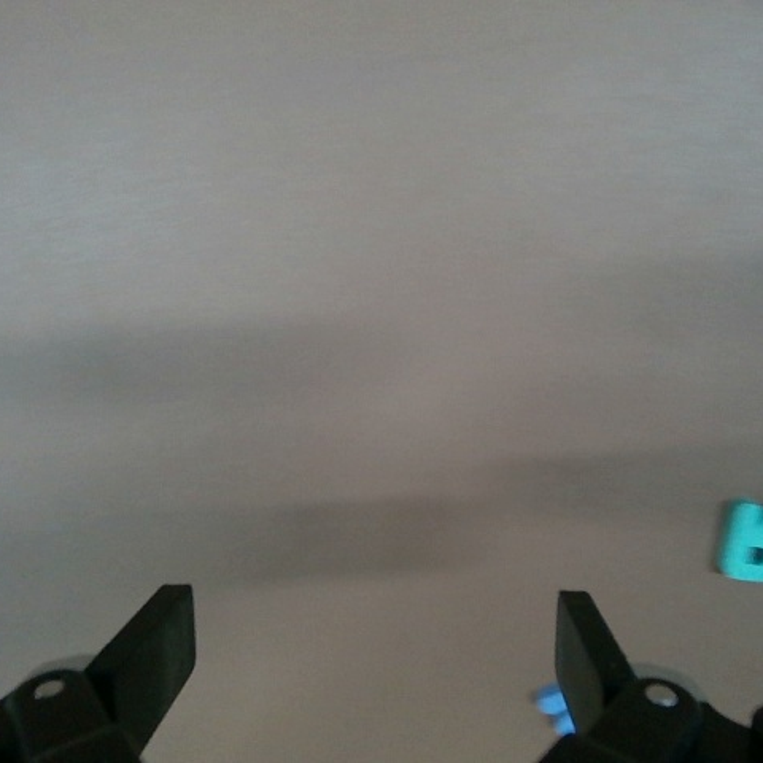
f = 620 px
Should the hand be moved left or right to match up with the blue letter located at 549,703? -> right
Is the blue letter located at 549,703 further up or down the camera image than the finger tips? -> down
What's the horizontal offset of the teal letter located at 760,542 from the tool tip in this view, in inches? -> 5.9 in right
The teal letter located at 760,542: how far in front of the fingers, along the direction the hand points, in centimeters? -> roughly 8.4 cm
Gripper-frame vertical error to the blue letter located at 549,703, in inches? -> 3.5 in down
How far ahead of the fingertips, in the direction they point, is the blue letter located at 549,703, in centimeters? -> roughly 10.2 cm
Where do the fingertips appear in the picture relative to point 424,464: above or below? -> below
